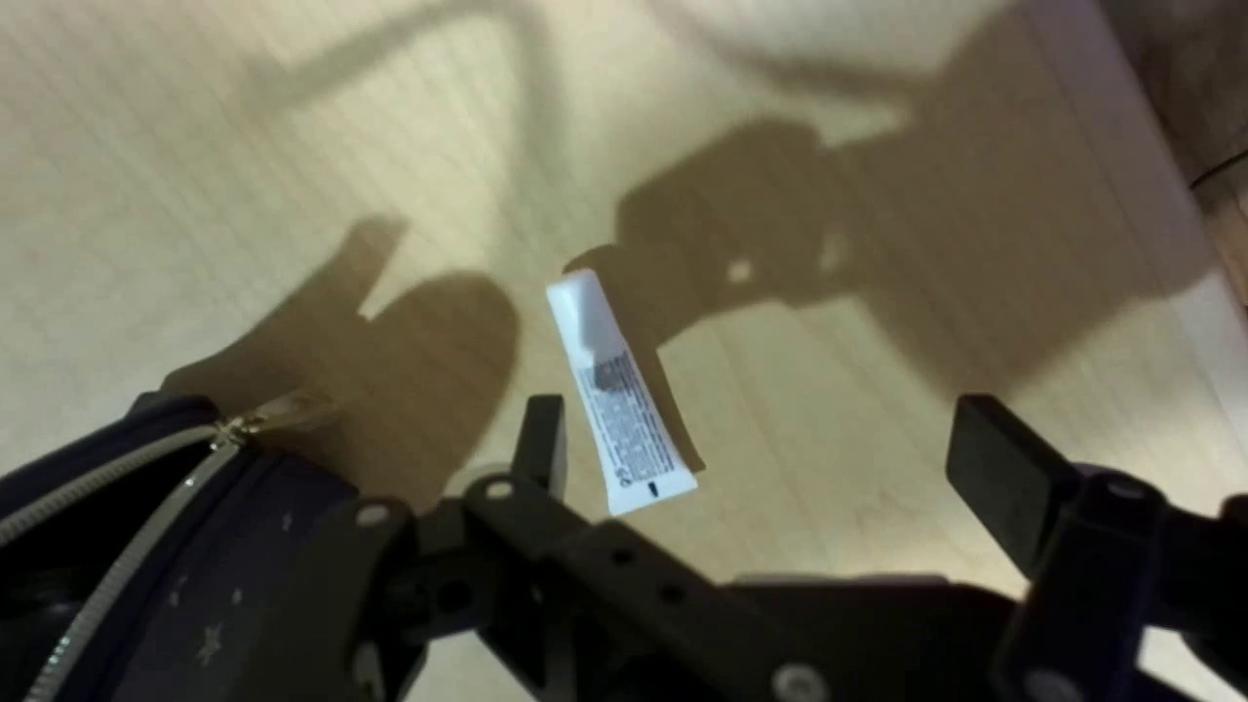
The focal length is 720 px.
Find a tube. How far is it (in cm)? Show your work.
Location: (620, 394)
Endpoints: (572, 271), (655, 502)
Size in the image = sqrt((655 - 572)^2 + (502 - 271)^2) = 245 px
Real size ≈ 7.0 cm
Distance from the camera = focal length * real size / size in the image = 720 * 7.0 / 245 = 20.6 cm
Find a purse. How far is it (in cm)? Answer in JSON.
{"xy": [195, 595], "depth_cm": 13.3}
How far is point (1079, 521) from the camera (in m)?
0.103
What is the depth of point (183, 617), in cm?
12.9
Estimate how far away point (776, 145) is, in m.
0.189
